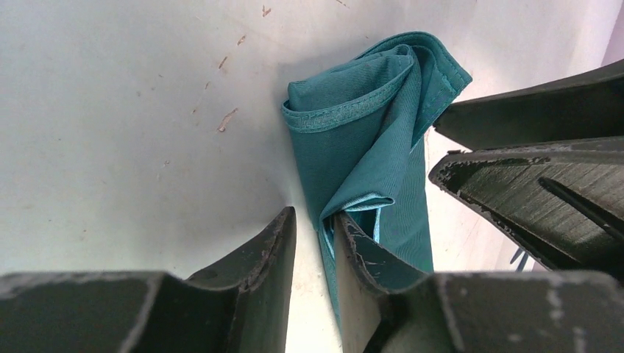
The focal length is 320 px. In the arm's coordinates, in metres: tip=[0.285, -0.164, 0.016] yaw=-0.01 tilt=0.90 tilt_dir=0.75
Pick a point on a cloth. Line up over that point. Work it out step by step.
Cloth: pixel (360, 112)
Spot straight below the gripper: (310, 215)
Gap right in the picture ~ 0.018 m
Gap up in the picture ~ 0.047 m
Picture right, in the arm's axes = (cos(yaw), sin(yaw)) = (cos(-0.01), sin(-0.01)) = (1.000, -0.010)
Picture up, in the arm's axes = (-sin(yaw), cos(yaw)) = (0.010, 1.000)
Move = gap right * picture right + gap up * picture up = 0.018 * (1.000, -0.010) + 0.047 * (0.010, 1.000) = (0.018, 0.047) m
New position = tip + move = (0.285, -0.164) + (0.018, 0.047) = (0.303, -0.117) m
Distance to move = sqrt(0.018**2 + 0.047**2) = 0.050 m
Lined up to begin with (within 0.02 m)? 0.050 >= 0.02, so no
